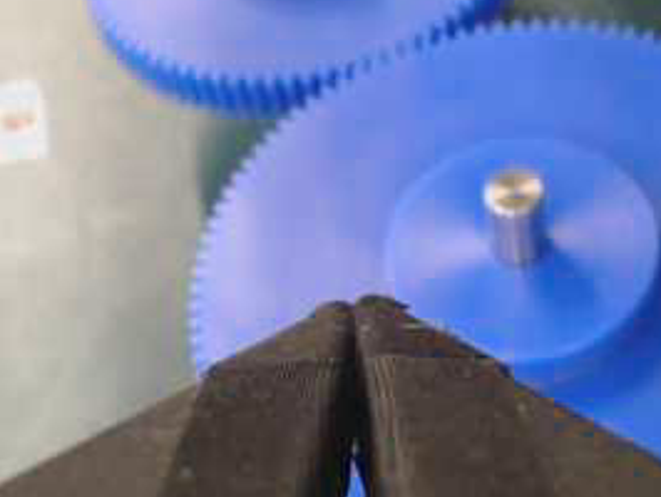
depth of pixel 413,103 Estimated at 0.370 m.
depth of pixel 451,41 Its depth is about 0.380 m.
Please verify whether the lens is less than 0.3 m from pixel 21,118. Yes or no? No
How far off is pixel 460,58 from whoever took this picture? Approximately 0.376 m.
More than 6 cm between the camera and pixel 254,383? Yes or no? Yes
